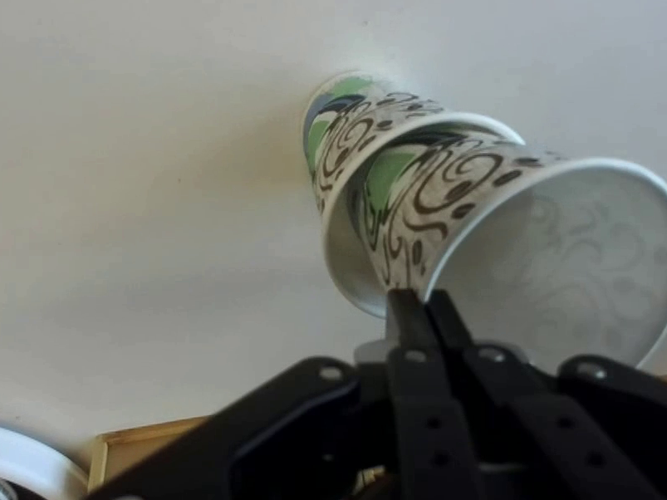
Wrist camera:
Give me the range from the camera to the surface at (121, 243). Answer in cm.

approx. 33.5 cm

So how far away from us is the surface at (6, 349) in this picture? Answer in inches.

approx. 13.8 in

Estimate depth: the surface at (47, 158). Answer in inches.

approx. 11.9 in

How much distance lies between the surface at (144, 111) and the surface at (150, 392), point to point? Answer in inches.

approx. 7.3 in

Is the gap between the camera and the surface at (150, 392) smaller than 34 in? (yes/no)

yes

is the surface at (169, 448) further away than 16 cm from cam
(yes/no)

no

